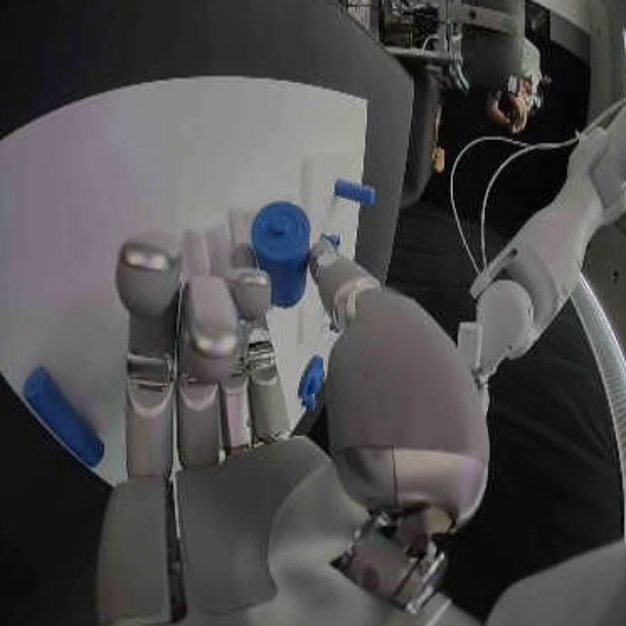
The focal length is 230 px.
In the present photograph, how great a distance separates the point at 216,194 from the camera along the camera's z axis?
0.120m

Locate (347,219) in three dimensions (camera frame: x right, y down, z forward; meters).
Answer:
(0.048, -0.101, 0.297)

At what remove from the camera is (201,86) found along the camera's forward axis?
86mm

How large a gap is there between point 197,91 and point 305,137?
10.4 centimetres

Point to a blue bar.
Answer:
(63, 416)

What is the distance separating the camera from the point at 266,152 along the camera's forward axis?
14.2cm

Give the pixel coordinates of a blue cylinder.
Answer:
(283, 251)

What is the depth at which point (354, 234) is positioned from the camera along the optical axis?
34.0 cm

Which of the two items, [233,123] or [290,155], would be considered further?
[290,155]

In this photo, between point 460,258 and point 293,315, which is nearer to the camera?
point 293,315

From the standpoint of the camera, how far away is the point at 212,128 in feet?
0.336

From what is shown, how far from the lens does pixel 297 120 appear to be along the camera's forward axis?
157 millimetres

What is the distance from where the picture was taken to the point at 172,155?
0.089m

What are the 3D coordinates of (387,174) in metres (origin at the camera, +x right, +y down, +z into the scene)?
(0.163, -0.234, 0.435)

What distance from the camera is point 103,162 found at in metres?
0.061

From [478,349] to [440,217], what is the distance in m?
2.653

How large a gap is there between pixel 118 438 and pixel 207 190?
0.136 m

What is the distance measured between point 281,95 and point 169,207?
10.6 cm

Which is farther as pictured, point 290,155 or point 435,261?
point 435,261
